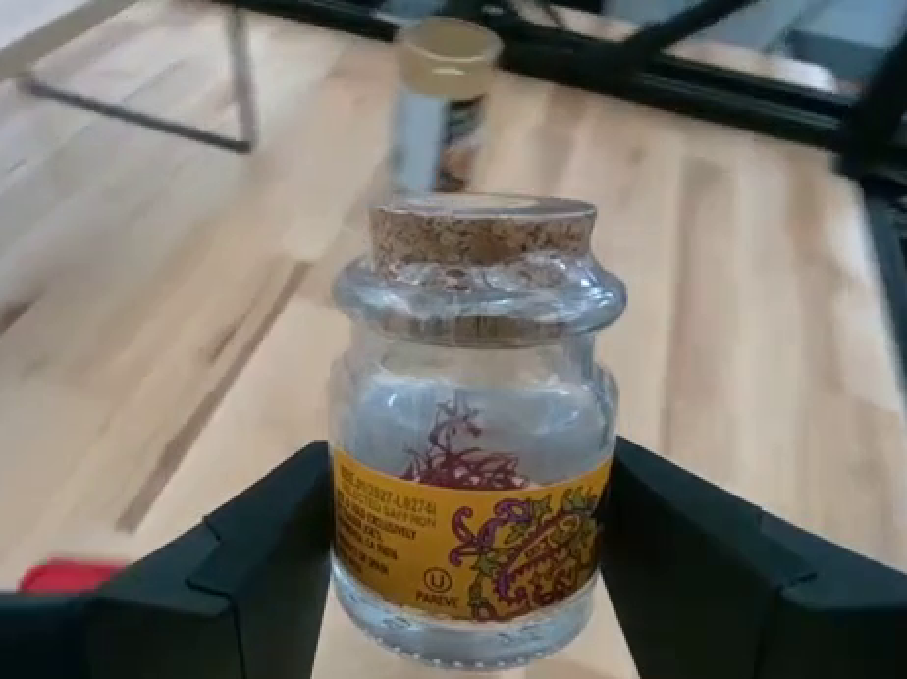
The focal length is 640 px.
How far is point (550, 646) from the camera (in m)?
0.087
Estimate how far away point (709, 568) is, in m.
0.068
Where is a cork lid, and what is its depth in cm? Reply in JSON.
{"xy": [478, 275], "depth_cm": 7.4}
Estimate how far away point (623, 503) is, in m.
0.087
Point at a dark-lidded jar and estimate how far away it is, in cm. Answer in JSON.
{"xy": [474, 391], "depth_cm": 7.5}
